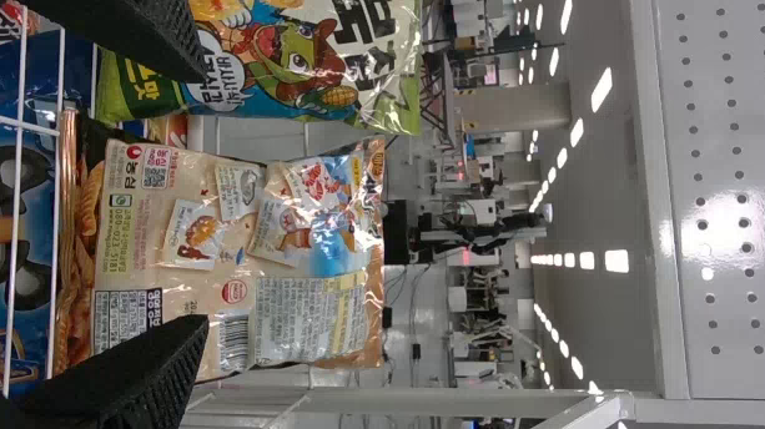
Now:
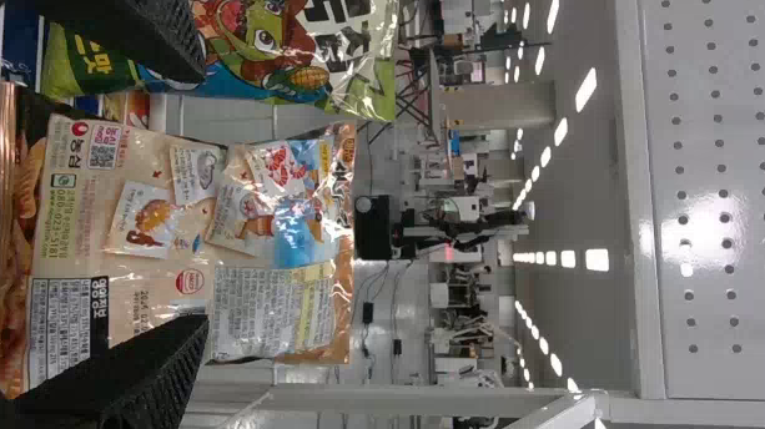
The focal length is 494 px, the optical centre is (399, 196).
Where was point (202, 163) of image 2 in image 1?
[245, 181]
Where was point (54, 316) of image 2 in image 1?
[115, 325]
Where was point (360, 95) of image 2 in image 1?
[386, 111]
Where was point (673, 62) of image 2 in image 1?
[689, 73]
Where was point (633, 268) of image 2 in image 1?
[654, 270]
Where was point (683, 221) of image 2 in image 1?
[702, 226]
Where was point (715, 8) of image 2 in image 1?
[729, 22]
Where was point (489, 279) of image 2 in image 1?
[507, 282]
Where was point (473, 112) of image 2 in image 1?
[488, 115]
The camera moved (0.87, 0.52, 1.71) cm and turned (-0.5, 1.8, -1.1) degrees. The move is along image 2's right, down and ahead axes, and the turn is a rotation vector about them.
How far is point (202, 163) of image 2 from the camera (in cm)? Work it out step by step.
In image 1: (245, 181)
Lens distortion: small
With the camera's turn undone = (245, 181) rotated by (0.5, -1.8, 1.1) degrees = (228, 173)
Parallax in x = 228 - 202 = 26 px
Pixels from centre = 228 - 399 = -171 px
Depth = (focal length × move right - pixels from centre × move ahead) / parallax = (494 × 0.87 - (-171) × 1.71) / 26 = (429.78 - (-292.41)) / 26 = 722.19 / 26 = 27.8 cm
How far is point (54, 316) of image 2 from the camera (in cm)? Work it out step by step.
In image 1: (115, 325)
Lens distortion: small
With the camera's turn undone = (115, 325) rotated by (0.5, -1.8, 1.1) degrees = (92, 317)
Parallax in x = 92 - 54 = 38 px
Pixels from centre = 92 - 399 = -307 px
Depth = (focal length × move right - pixels from centre × move ahead) / parallax = (494 × 0.87 - (-307) × 1.71) / 38 = (429.78 - (-524.97)) / 38 = 954.75 / 38 = 25.1 cm
